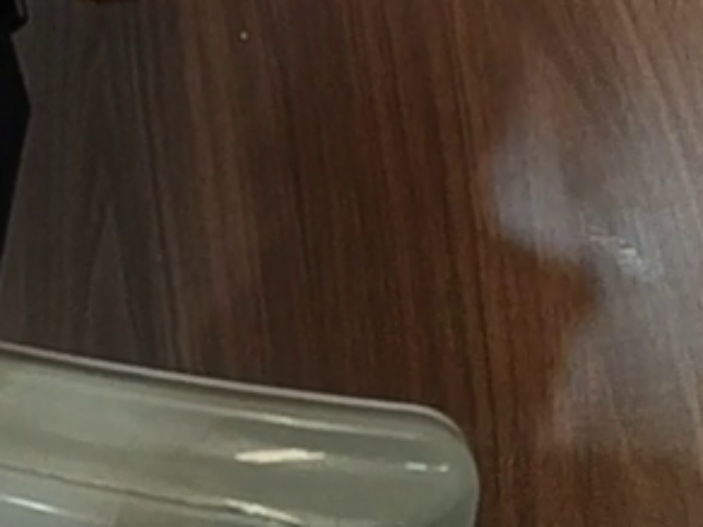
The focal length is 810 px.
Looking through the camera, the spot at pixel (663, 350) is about 21.9 centimeters away.
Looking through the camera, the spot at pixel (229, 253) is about 29.4 centimeters away.
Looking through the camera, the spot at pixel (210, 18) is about 31.4 centimeters away.
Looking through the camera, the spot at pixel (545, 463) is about 23.1 centimeters away.
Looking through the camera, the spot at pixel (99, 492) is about 10.2 centimeters away.
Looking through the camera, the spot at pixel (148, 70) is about 32.6 centimeters away.
